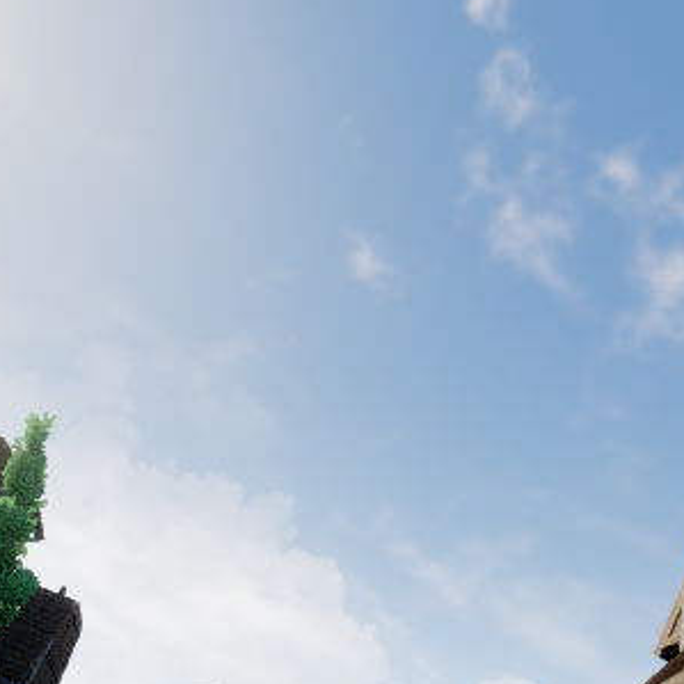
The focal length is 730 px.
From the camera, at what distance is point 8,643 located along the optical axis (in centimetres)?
2088

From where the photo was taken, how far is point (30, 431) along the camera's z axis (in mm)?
15465

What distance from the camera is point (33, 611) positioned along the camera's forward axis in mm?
22423

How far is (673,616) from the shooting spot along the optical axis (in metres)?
7.03
